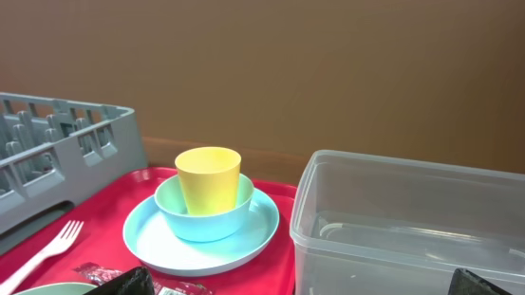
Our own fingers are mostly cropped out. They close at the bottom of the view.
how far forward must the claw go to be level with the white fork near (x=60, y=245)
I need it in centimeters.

Approximately 20.4 centimeters.

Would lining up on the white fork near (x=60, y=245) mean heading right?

No.

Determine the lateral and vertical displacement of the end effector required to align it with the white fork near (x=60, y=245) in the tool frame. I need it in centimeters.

27.2 centimeters to the left; 14.8 centimeters down.

